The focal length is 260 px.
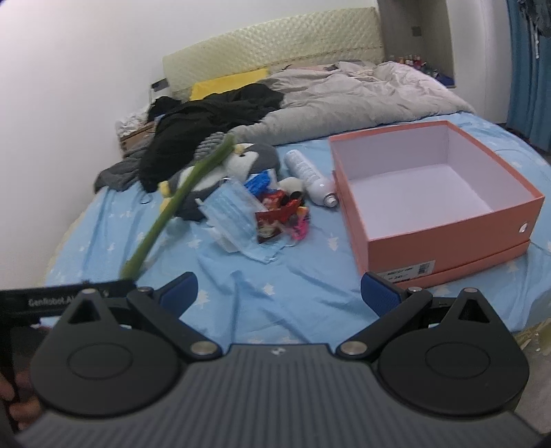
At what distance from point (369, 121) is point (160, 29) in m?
2.069

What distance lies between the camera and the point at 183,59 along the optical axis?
176.3 cm

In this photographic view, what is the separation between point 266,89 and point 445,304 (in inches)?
46.78

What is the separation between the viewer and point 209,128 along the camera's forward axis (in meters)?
0.788

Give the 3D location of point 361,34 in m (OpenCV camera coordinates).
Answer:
(0.651, -1.439, 1.601)

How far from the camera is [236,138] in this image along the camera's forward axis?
0.803 m

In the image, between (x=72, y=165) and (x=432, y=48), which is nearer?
(x=72, y=165)

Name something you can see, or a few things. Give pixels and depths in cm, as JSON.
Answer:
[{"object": "quilted cream headboard", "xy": [276, 45], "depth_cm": 170.8}, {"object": "smooth white bottle", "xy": [310, 177], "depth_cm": 55.4}, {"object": "box", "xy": [444, 238], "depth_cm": 26.0}, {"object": "stuffed toy", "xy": [241, 162], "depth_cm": 59.9}, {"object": "rumpled pale grey quilt", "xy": [351, 97], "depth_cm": 79.6}, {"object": "glossy red wrapper", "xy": [272, 221], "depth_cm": 47.0}]

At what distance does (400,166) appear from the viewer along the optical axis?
1.869 ft

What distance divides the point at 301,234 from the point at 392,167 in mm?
293

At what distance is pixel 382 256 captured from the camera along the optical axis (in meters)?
0.279

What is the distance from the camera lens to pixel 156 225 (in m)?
0.520

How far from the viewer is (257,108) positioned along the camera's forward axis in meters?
0.912

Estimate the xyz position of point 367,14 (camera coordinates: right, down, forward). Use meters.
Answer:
(0.697, -1.603, 1.498)

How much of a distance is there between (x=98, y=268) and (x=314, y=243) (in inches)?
22.00

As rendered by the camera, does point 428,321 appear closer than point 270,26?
Yes

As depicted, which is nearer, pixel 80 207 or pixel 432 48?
pixel 80 207

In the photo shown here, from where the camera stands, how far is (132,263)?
18.91 inches
